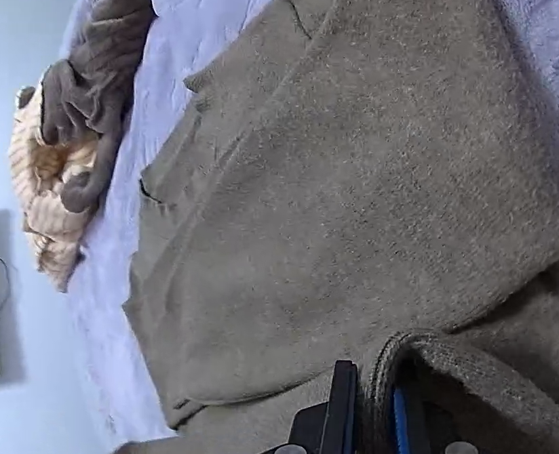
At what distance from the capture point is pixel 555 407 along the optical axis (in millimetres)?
93

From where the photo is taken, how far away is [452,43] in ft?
0.405

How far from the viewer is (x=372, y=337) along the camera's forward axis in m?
0.157

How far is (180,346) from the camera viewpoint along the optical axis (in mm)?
326

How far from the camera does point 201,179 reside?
287 millimetres

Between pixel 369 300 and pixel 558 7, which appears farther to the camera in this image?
pixel 369 300

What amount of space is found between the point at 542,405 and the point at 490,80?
0.102 meters

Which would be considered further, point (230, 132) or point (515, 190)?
point (230, 132)

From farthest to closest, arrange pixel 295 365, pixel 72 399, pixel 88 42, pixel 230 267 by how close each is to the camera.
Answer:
pixel 72 399 > pixel 88 42 > pixel 230 267 > pixel 295 365

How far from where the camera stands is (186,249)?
29.3 centimetres

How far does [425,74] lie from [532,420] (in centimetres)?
12.0

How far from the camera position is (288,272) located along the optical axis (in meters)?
0.199

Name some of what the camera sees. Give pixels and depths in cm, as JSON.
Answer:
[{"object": "sweater", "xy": [364, 132], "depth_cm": 15.9}]

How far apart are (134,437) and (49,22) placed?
221.8 cm

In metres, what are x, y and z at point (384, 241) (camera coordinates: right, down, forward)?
(0.039, 0.005, 0.153)

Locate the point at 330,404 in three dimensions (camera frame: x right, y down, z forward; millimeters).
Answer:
(11, 42, 93)

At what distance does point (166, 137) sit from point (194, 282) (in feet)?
0.481

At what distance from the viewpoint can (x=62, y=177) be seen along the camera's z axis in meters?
0.624
